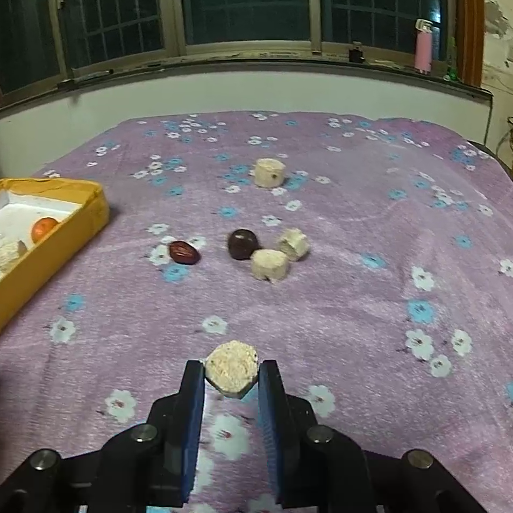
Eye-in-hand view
Determine the physical width of the beige chunk. Tell me briefly.
=> In reality, the beige chunk is 2.1 cm wide.
The beige chunk — depth? Tell me briefly.
=> In this image, the depth of the beige chunk is roughly 11.7 cm.
